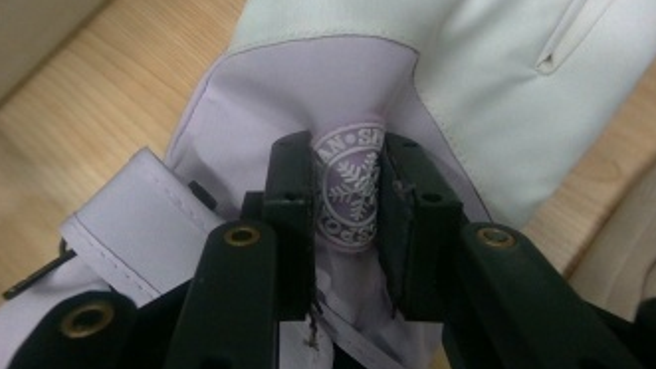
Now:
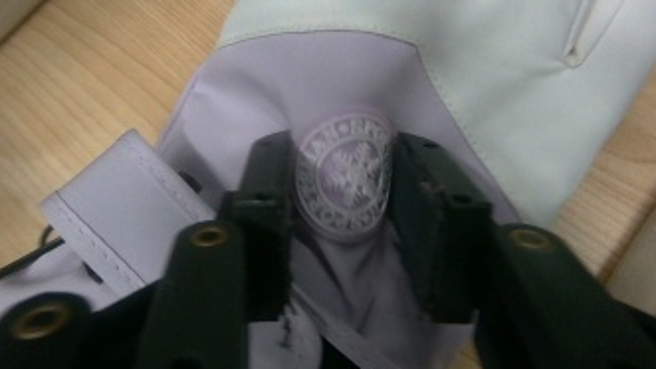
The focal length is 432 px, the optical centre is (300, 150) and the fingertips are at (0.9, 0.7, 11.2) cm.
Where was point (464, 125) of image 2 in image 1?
[445, 128]
